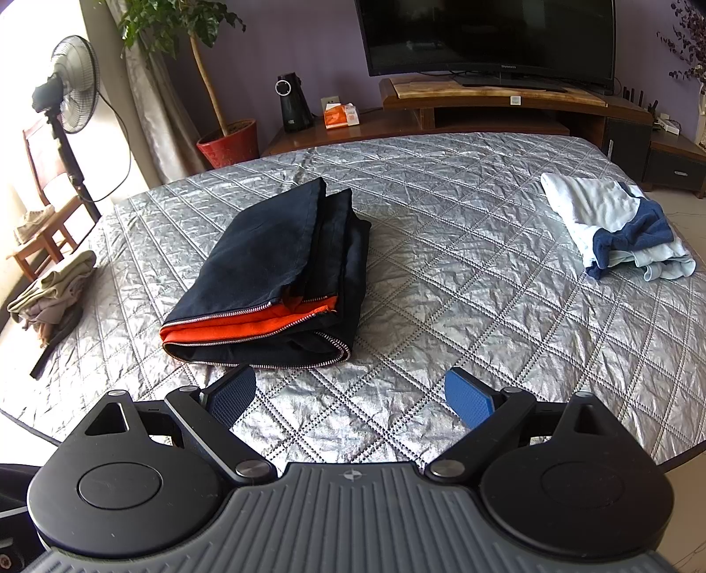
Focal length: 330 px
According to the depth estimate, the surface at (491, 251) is 33.1 centimetres from the camera.
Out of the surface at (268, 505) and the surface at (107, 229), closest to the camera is the surface at (268, 505).
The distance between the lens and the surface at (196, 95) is 109.9 centimetres.
